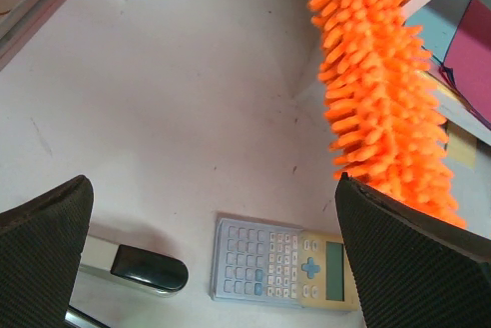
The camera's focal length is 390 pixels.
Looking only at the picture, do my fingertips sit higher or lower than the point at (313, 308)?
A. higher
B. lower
A. higher
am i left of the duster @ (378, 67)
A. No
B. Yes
B. Yes
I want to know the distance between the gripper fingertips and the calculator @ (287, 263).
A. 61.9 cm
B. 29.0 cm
B. 29.0 cm
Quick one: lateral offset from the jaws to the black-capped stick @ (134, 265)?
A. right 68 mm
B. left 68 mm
B. left 68 mm
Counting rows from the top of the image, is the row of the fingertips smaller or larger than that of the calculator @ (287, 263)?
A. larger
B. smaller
B. smaller
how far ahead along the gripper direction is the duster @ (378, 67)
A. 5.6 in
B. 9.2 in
A. 5.6 in
